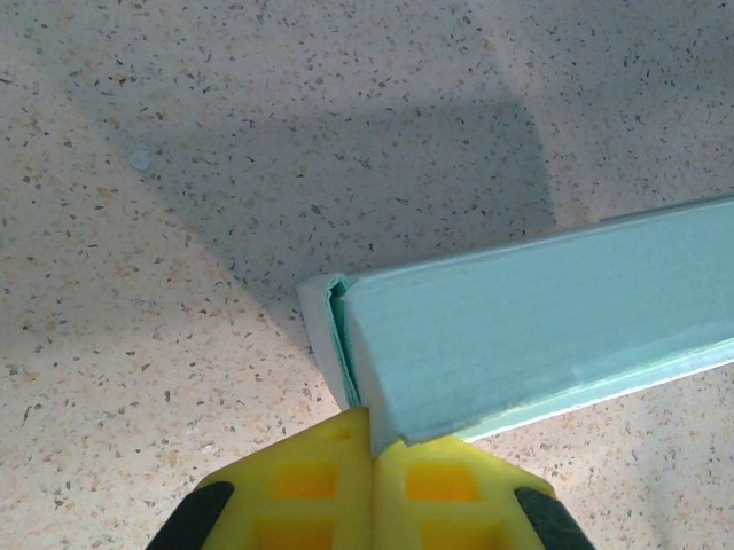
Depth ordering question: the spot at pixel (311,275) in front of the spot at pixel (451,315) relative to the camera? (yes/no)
No
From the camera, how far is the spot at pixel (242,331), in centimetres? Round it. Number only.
18
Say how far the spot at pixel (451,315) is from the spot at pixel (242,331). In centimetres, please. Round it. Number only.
12
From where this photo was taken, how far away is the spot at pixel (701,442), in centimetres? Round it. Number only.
25
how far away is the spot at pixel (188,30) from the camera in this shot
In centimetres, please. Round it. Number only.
18
